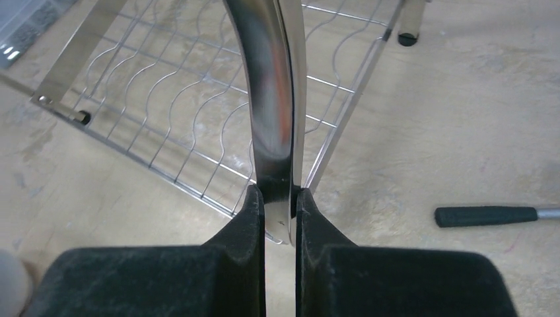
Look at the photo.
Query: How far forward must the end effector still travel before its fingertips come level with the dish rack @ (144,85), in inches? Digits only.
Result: 10.4
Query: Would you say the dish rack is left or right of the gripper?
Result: left
